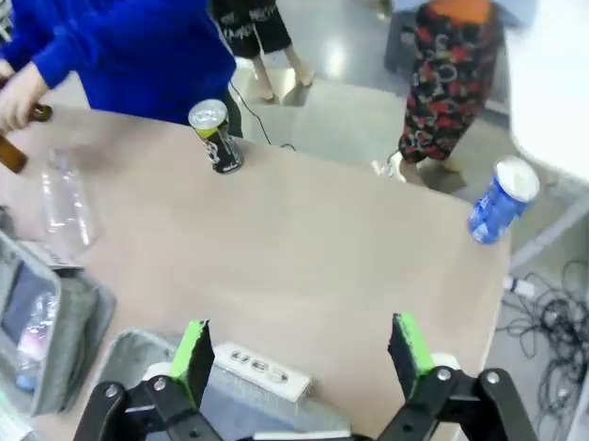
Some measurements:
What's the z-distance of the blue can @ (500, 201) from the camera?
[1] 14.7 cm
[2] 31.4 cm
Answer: 2
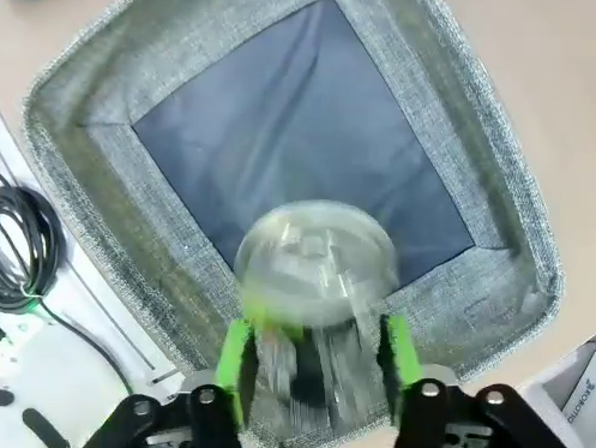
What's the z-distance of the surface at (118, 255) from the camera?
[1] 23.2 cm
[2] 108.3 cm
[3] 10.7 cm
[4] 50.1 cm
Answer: 1
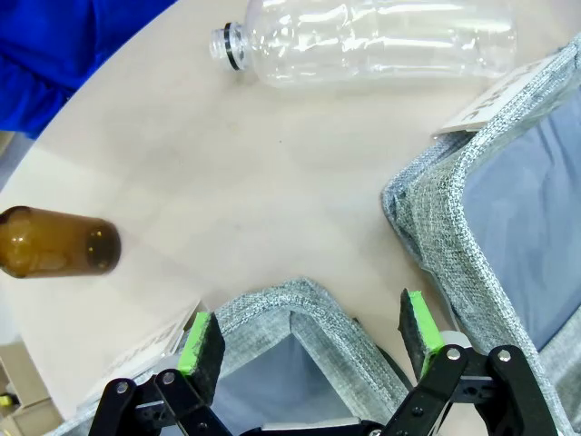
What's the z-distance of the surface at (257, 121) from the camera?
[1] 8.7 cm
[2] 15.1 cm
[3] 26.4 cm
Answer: 3
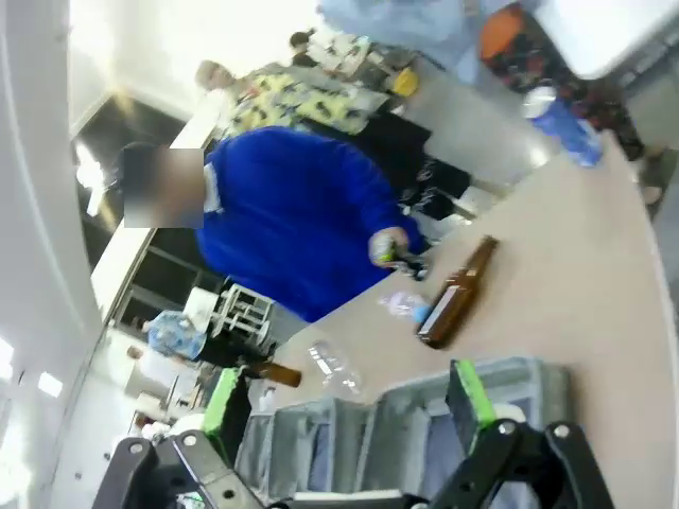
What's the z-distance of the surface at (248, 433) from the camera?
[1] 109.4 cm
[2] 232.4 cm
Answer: 1
